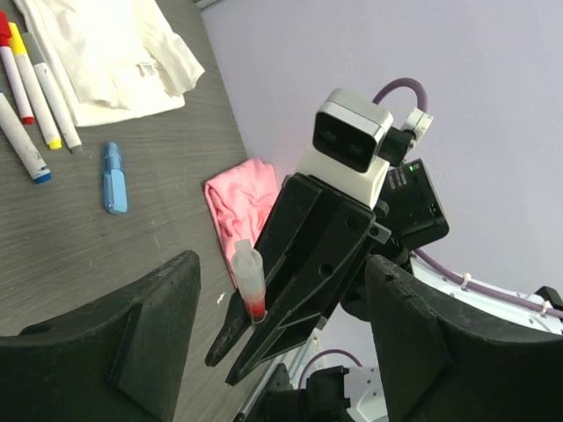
Between the spot at [165, 324] and the spot at [354, 172], which is at greater depth? the spot at [354, 172]
Between the spot at [279, 230] and the spot at [419, 257], which is at greater depth? the spot at [419, 257]
Between the spot at [182, 232] and the spot at [138, 301], which is at greater depth? the spot at [182, 232]
Quick one: depth of the spot at [180, 96]? approximately 60.4 centimetres
